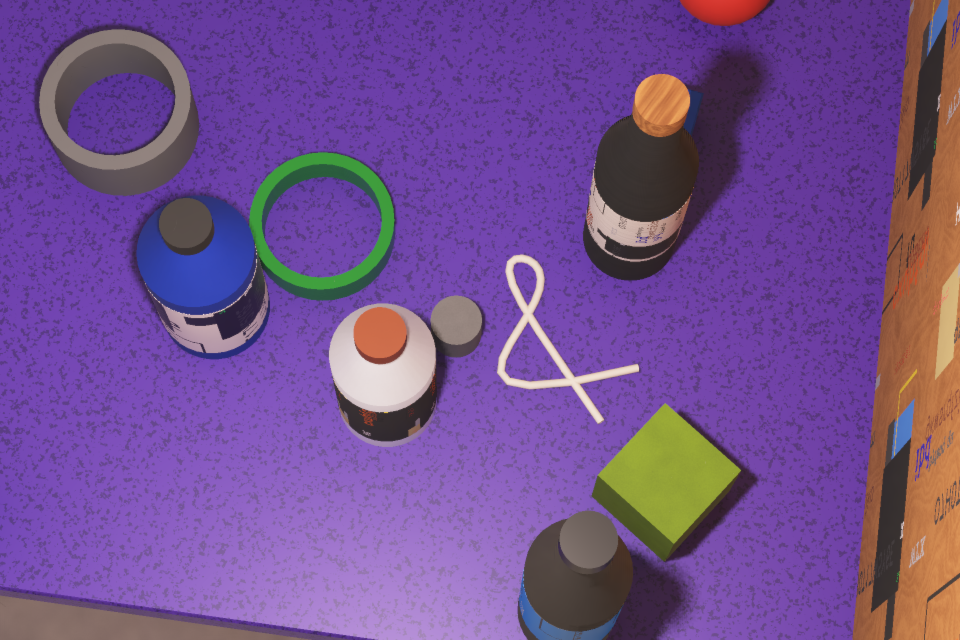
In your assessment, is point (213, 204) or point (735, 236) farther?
point (735, 236)

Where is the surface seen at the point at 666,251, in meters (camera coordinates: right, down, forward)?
(0.117, -0.043, 1.361)

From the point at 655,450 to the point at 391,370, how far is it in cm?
17.2

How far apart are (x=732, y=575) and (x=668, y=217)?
0.751 ft

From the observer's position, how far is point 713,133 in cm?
142.3

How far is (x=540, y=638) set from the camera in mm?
1281

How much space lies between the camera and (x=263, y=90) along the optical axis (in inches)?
56.22

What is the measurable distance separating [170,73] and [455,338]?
0.814 ft

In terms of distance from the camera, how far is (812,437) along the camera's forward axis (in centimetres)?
136.6

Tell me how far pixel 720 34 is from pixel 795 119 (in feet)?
0.251

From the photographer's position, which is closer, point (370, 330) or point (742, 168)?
point (370, 330)

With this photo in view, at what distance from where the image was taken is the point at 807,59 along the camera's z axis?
143.9 centimetres

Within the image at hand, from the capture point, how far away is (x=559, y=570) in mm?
1151

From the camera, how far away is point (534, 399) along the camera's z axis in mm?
1371

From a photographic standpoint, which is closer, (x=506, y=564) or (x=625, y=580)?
(x=625, y=580)

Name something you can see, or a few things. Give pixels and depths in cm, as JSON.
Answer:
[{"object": "block", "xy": [664, 482], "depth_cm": 129.4}]

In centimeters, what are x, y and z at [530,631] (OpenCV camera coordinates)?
(3.0, 18.5, 129.1)

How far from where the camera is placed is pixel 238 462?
1357 millimetres
